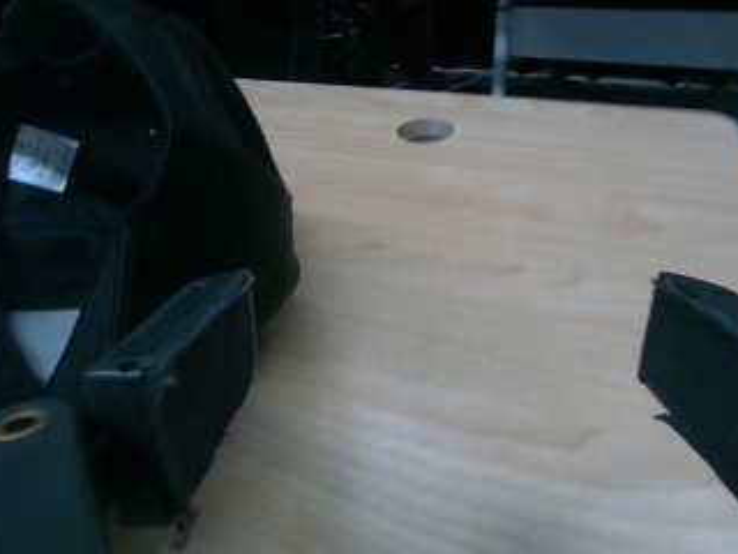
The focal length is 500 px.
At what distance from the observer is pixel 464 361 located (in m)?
0.242

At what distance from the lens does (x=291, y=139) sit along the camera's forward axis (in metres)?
0.450

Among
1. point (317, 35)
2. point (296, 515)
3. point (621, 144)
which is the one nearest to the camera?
point (296, 515)

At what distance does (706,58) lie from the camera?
4.561 ft

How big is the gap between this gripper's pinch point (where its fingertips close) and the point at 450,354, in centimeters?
14.1

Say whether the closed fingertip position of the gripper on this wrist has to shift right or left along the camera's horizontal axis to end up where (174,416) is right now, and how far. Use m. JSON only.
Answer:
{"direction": "left", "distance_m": 0.041}

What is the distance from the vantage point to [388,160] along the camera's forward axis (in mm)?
404

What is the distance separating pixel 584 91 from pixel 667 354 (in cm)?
209.0

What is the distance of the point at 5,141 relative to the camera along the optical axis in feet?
0.893

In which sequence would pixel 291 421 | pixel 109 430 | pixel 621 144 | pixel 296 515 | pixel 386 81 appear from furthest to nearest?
pixel 386 81, pixel 621 144, pixel 291 421, pixel 296 515, pixel 109 430

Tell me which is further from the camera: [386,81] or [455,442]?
[386,81]

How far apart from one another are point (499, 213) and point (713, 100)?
1900mm

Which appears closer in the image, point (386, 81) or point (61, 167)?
point (61, 167)

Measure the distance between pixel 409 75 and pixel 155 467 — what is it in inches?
83.57

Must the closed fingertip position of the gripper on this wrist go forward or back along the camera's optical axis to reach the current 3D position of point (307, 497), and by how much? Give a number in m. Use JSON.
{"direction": "forward", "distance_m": 0.088}

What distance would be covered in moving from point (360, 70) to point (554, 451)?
79.13 inches

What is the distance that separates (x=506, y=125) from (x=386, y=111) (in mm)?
116

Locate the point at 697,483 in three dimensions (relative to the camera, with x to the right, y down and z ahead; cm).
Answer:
(12.7, 8.0, 18.5)

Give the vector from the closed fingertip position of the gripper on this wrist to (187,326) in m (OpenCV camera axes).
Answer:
(-0.042, 0.001, -0.037)

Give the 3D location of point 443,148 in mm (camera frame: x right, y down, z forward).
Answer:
(62, -106, 411)

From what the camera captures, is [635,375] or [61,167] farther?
[61,167]

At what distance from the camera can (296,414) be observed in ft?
0.755

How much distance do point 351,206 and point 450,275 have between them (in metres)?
0.102

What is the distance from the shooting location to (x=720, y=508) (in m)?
0.177

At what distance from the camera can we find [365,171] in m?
0.394

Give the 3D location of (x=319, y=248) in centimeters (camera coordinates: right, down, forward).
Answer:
(-3.1, -1.9, 32.5)

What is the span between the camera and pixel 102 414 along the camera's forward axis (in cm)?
6.4
